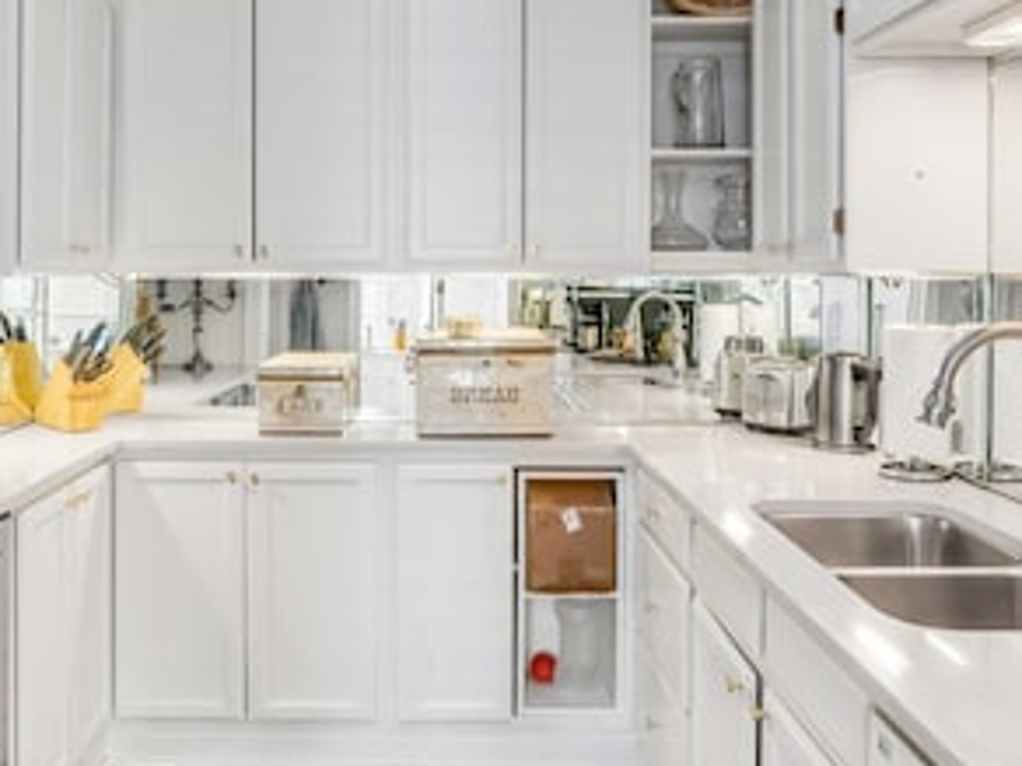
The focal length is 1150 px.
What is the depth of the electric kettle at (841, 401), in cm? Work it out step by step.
Edge pixels: (845, 351), (845, 449)
True size ≈ 25.3 cm
Size in the image = 449 - 351 = 98 px
Depth = focal length * true size / size in the image = 1150 * 25.3 / 98 = 296.9 cm
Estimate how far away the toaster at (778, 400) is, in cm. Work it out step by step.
Edge pixels: (778, 355), (778, 433)
True size ≈ 22.0 cm
Size in the image = 433 - 355 = 78 px
Depth = focal length * true size / size in the image = 1150 * 22.0 / 78 = 324.4 cm
